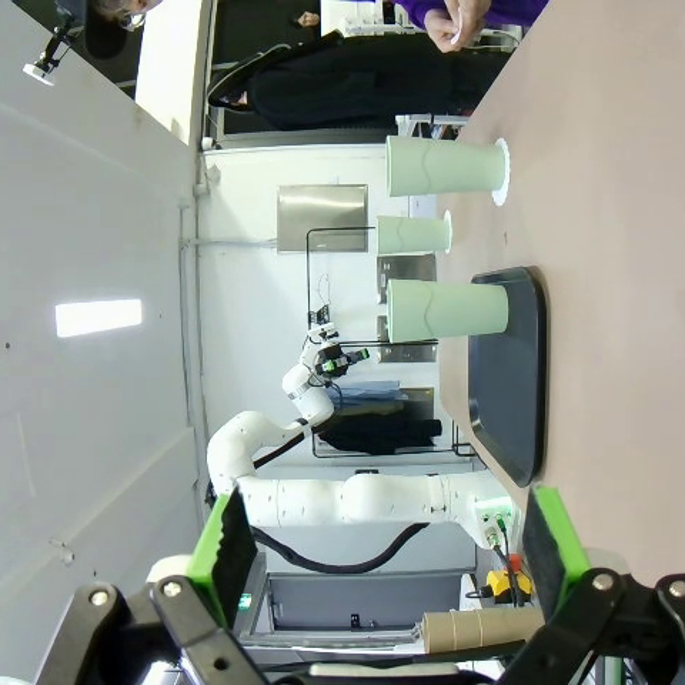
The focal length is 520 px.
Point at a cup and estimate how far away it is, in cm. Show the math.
Position in the image: (425, 310)
Edge pixels: (448, 283), (448, 336)
Size in the image = 336 - 283 = 53 px
Physical size ≈ 6.9 cm
Depth = focal length × physical size / size in the image = 520 × 6.9 / 53 = 67.7 cm
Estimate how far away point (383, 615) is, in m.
4.92
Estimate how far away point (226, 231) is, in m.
4.27
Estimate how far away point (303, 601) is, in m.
4.89
